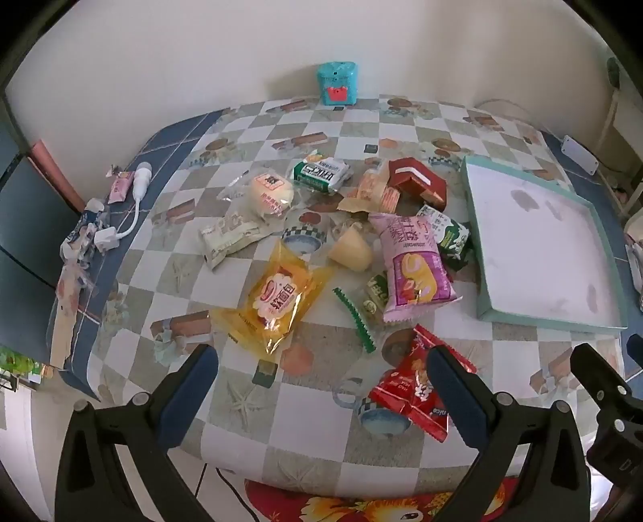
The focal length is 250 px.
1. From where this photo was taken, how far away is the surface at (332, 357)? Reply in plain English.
Around 21.4 cm.
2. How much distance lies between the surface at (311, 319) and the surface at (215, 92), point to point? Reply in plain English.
Around 63.5 cm.
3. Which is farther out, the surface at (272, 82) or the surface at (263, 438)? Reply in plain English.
I'd go with the surface at (272, 82).
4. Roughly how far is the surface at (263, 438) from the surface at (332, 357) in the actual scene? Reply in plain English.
The distance is about 10.0 cm.
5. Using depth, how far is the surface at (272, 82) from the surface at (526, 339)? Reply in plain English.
I'd say 67.9 cm.
